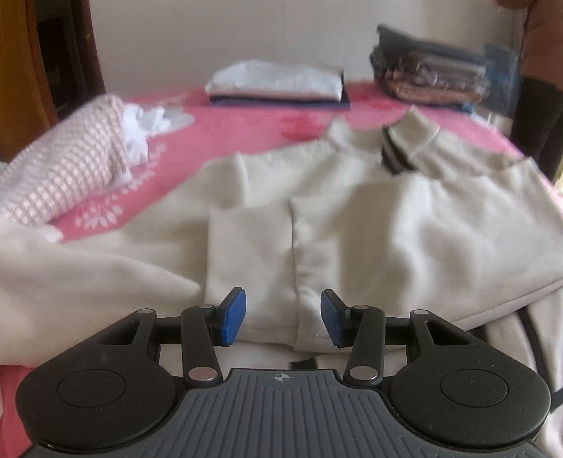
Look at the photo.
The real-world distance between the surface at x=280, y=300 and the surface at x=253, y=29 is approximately 1473 mm.
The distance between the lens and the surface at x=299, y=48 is 1212 mm.
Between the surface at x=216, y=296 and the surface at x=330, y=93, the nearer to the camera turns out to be the surface at x=216, y=296.
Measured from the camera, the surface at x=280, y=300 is 174 mm away.
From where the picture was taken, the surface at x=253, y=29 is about 1148 mm away.
